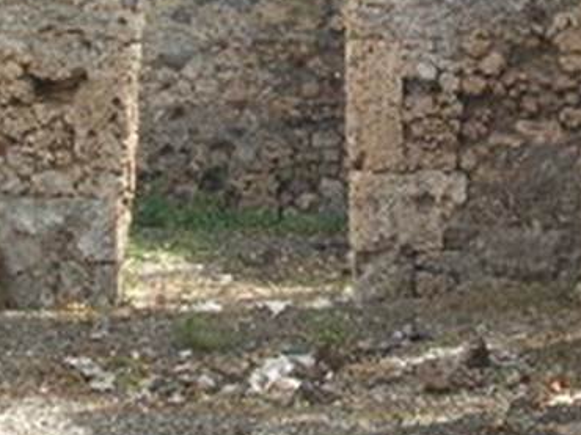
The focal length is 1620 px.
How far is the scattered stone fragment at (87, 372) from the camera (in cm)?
731.2
